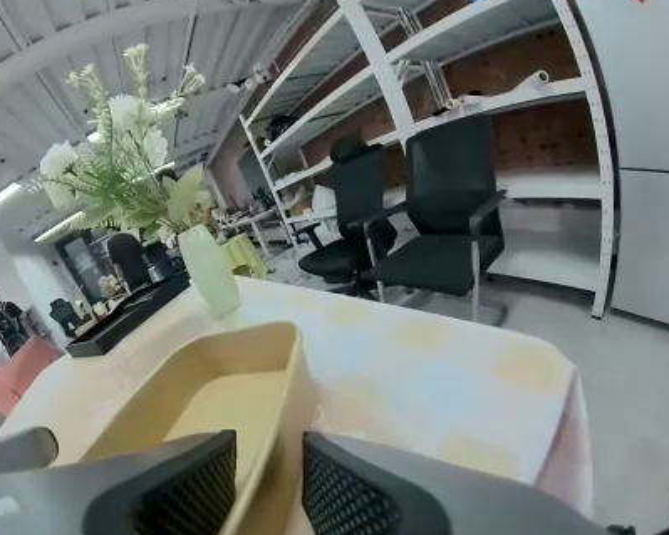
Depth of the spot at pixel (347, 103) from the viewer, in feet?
7 ft
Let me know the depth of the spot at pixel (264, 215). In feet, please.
13 ft
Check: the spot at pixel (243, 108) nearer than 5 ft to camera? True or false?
false
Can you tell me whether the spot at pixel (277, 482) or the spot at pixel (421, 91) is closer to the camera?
the spot at pixel (277, 482)
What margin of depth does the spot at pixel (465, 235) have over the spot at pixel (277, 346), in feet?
4 ft
